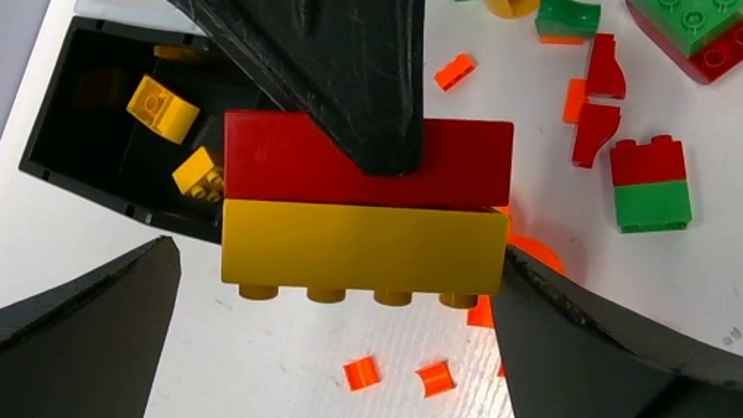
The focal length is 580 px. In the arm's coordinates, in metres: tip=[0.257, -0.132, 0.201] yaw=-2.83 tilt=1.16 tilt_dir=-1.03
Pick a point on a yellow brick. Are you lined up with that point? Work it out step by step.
Yellow brick: at (308, 245)
Spot straight below the gripper: (331, 255)
Offset right in the image: about 0.009 m, ignoring height (the point only appears left of the landing spot because of the viewpoint)
Offset up in the image: about -0.001 m
Image right, in the arm's axes = (cos(yaw), sin(yaw)) = (cos(-2.83), sin(-2.83)) = (-0.952, -0.307)
Image up, in the arm's axes = (-sin(yaw), cos(yaw)) = (0.307, -0.952)
Move = offset right * image right + offset up * image up = 0.009 * (-0.952, -0.307) + (-0.001) * (0.307, -0.952) = (-0.009, -0.002) m
New position = tip + move = (0.257, -0.132) + (-0.009, -0.002) = (0.248, -0.134) m
Length of the move = sqrt((-0.009)^2 + (-0.002)^2) = 0.009 m
Lined up (within 0.02 m)? 0.009 < 0.02, so yes
